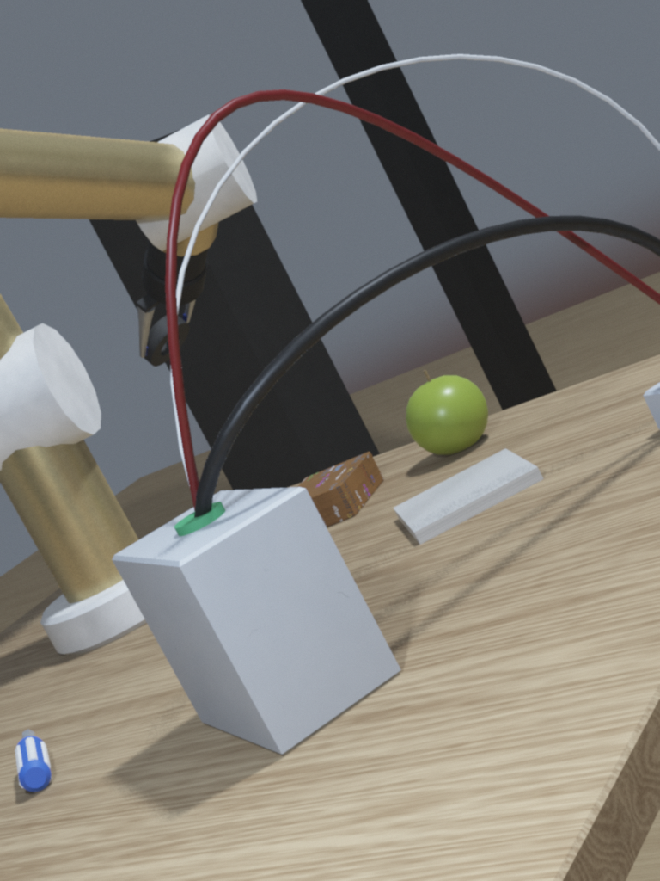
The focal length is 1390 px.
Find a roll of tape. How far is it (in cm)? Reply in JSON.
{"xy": [161, 341], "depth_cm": 160.5}
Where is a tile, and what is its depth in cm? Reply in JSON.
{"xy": [467, 495], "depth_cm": 95.7}
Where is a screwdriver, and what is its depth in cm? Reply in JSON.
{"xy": [33, 762], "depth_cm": 82.8}
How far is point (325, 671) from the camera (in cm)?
70.3
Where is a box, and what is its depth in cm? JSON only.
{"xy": [344, 488], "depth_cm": 110.1}
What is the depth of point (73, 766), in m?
0.85
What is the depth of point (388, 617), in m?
0.82
